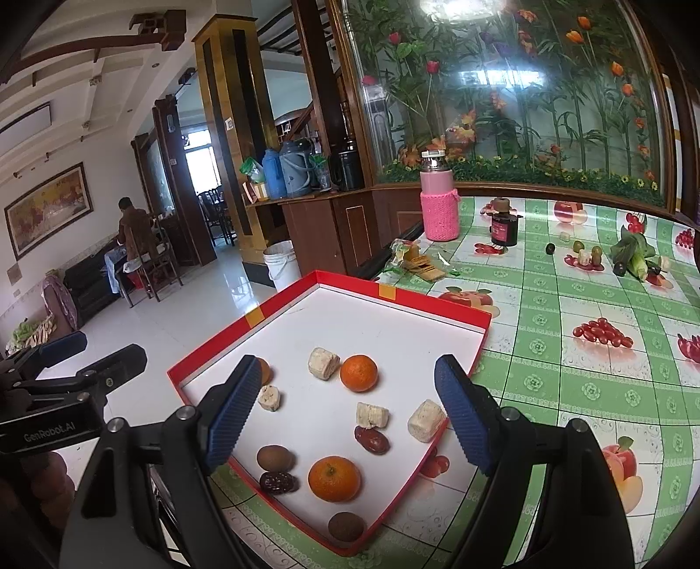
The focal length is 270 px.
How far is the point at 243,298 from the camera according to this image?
7.105ft

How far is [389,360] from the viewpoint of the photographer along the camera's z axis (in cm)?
26.0

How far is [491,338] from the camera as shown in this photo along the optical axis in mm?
262

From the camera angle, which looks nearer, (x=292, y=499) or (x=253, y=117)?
(x=292, y=499)

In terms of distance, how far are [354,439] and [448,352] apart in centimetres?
12.9

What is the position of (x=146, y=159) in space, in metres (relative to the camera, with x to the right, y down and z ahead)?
(-3.441, -2.214, 3.267)

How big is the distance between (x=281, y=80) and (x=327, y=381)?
4.901 meters

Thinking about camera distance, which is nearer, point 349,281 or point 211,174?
point 349,281

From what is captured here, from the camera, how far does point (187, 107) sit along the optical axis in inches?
117.89

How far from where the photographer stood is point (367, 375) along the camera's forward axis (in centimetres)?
21.8

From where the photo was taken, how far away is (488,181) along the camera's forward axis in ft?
3.690

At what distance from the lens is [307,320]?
13.38 inches

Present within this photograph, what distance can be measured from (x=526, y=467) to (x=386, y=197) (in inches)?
59.06

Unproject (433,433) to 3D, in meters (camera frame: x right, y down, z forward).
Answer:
(0.062, 0.105, 0.168)

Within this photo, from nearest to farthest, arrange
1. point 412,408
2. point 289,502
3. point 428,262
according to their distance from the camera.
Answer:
point 289,502, point 412,408, point 428,262

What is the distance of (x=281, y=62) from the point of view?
301.8 cm

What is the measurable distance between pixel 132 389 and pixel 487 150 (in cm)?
253.1
